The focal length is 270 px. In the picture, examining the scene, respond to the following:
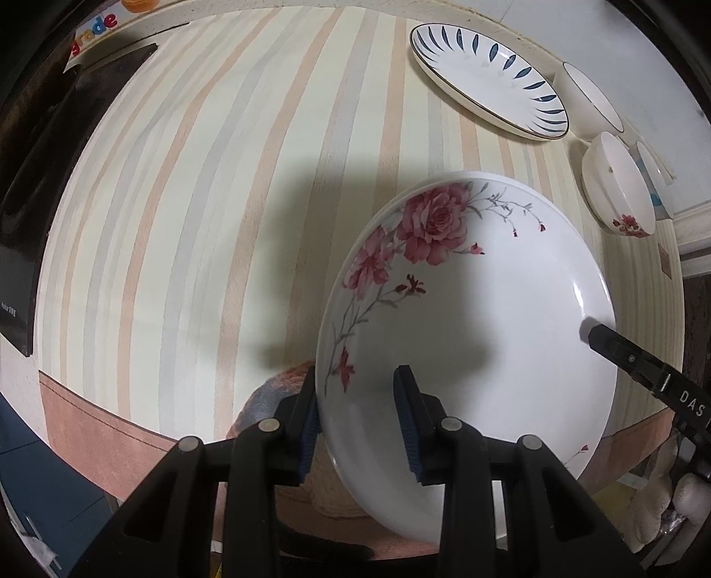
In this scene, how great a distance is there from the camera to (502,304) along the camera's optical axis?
0.153 metres

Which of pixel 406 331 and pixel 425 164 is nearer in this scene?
pixel 406 331

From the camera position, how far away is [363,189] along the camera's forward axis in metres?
0.161

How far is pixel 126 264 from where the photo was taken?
5.31 inches

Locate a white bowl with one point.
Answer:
(591, 102)

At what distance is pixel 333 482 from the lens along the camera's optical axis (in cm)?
13.9

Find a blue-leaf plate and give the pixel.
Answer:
(485, 76)

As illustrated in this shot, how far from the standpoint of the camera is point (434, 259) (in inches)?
5.53

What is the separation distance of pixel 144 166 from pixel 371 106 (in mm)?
181

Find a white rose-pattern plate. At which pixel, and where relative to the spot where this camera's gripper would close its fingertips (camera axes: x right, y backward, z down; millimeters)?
(467,338), offset (64, -19, -13)

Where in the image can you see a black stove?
[27, 178]

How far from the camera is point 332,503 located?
13.7 centimetres

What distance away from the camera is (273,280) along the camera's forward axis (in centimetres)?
14.8

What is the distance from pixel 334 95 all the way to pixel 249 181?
98 millimetres

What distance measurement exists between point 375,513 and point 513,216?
0.173 m

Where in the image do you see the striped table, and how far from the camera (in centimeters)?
(200, 200), 14.6 centimeters

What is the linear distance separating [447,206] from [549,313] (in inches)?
4.16

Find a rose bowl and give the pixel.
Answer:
[618,196]

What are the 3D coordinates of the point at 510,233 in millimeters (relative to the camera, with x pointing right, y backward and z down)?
(94, -146, -42)

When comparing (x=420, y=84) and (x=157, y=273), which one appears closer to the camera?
(x=157, y=273)

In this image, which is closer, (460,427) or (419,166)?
(460,427)

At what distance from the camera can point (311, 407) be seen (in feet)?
0.293

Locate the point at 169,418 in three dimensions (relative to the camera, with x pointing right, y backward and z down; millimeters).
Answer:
(-118, -130, 73)
